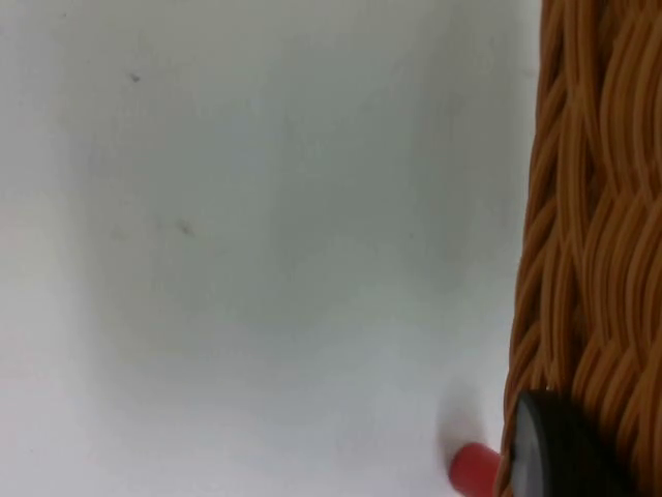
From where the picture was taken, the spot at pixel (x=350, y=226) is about 28.6 cm away.
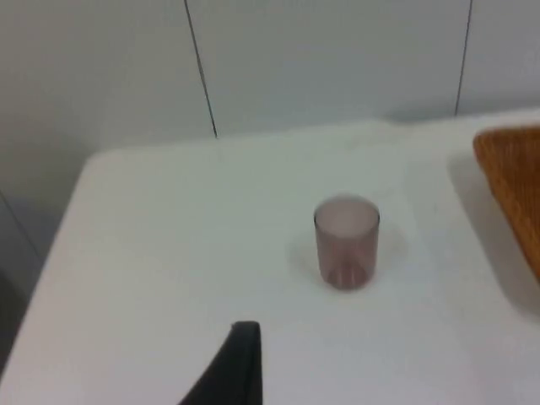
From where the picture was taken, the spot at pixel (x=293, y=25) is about 75.1 cm away.
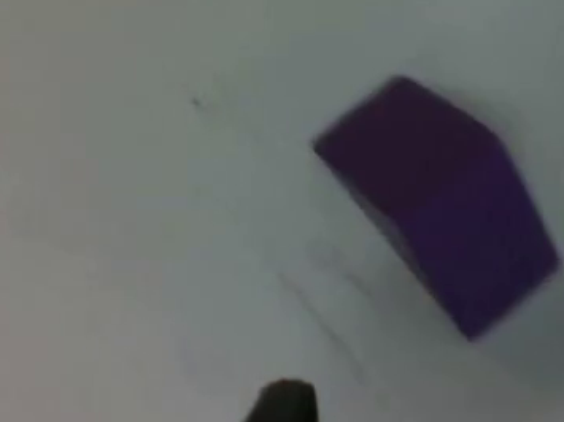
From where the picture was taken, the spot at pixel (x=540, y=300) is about 22.6 cm away.
